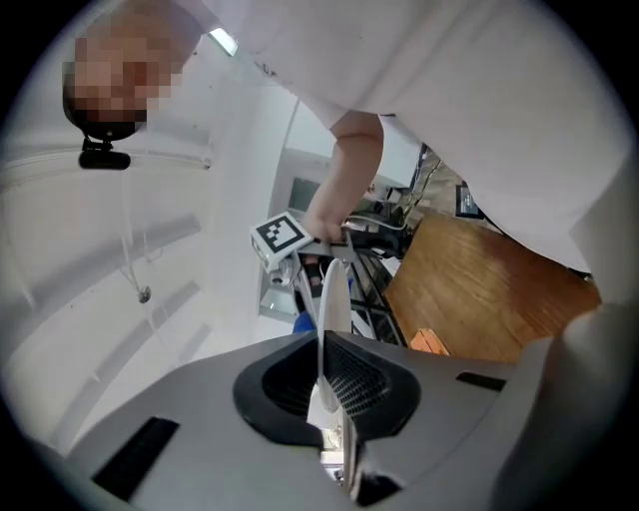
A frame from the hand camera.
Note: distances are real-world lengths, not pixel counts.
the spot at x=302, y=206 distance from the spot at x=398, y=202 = 8.9 ft
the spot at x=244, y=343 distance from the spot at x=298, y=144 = 16.9 ft
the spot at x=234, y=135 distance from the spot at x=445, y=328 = 10.9 ft
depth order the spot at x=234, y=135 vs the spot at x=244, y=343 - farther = the spot at x=244, y=343
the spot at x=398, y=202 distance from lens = 7.5 ft
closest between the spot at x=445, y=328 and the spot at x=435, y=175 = the spot at x=445, y=328
